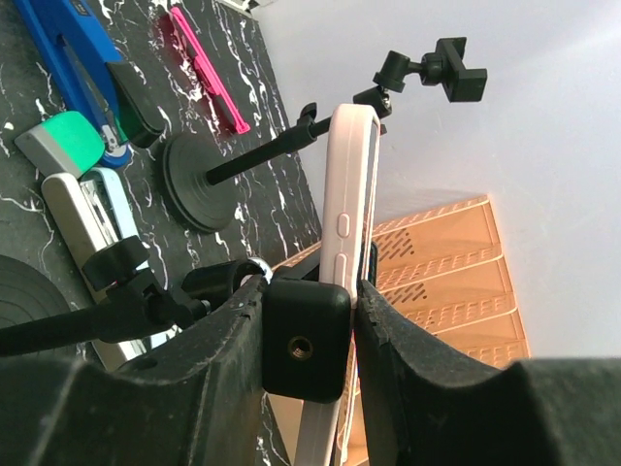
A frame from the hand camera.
What distance separates the spot at (601, 105) from the camera, in inches? 22.6 inches
Does the camera see the spot at (85, 68) at a greater distance than the spot at (385, 381)? True or false? true
If I'm looking through this camera, how far away is the spot at (394, 414), in inches? 2.9 inches
